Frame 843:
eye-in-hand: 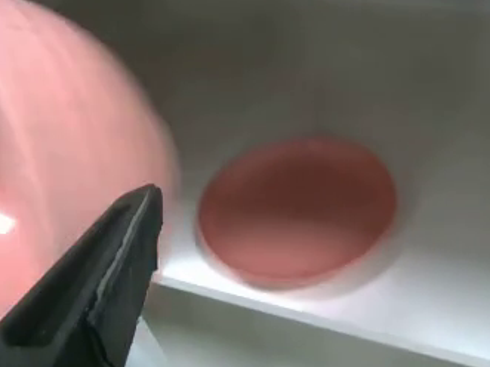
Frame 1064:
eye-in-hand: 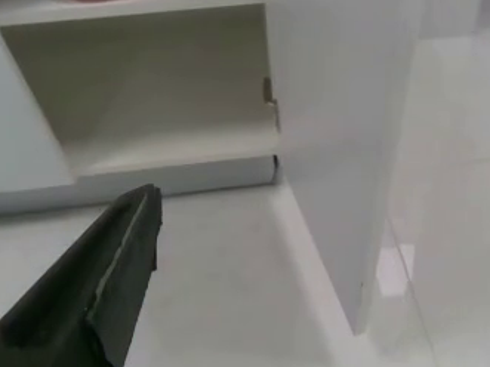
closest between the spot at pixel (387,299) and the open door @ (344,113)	the open door @ (344,113)
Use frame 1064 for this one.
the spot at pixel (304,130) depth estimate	70.9 cm
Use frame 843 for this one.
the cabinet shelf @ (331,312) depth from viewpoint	36.6 cm
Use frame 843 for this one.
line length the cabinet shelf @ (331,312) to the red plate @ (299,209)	10.2 cm
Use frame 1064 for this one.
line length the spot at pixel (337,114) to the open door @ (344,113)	2.3 cm
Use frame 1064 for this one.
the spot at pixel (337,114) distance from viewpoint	53.7 cm
